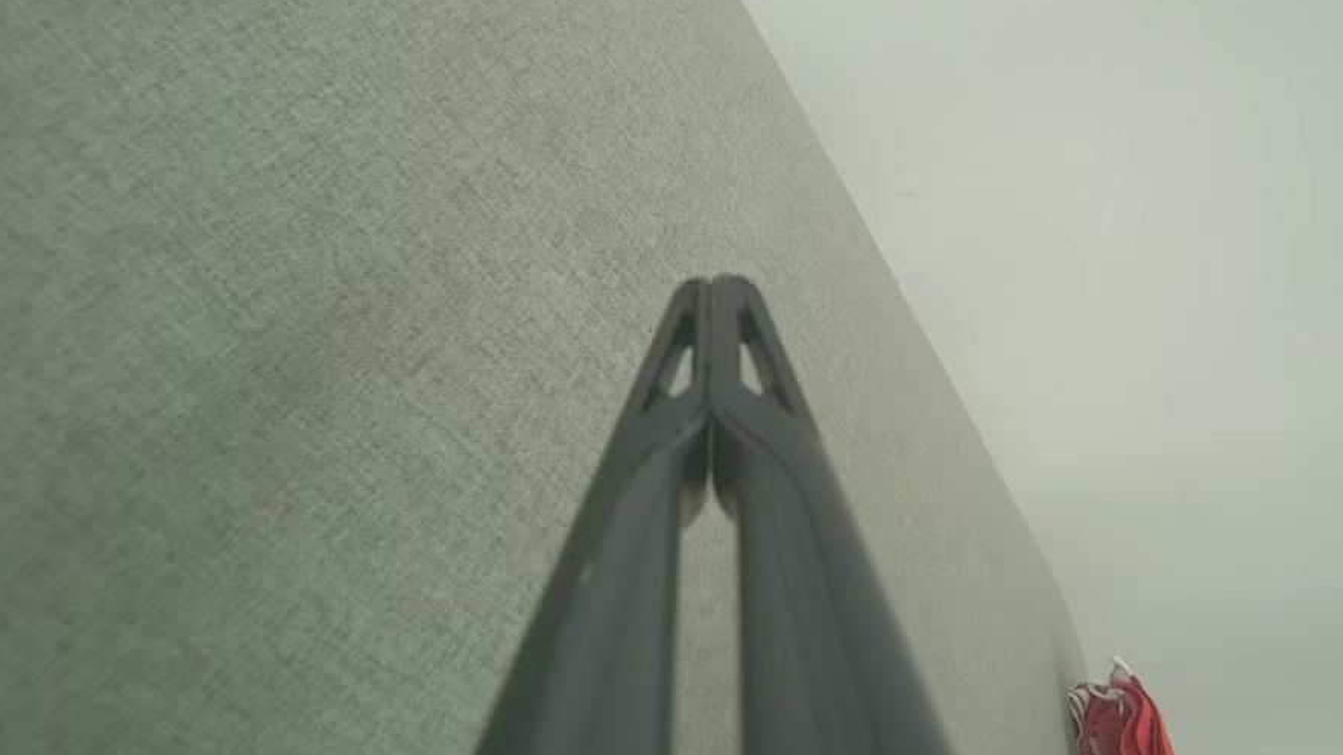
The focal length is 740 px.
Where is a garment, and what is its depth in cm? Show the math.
Location: (1128, 732)
Endpoints: (1078, 754), (1162, 722)
Apparent size = √((1162 - 1078)² + (754 - 722)²) = 90 px
True size ≈ 6.6 cm
Distance = focal length · true size / apparent size = 740 · 6.6 / 90 = 54.3 cm
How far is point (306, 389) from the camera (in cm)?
14.9
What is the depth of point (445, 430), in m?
0.172
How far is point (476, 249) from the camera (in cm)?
19.6
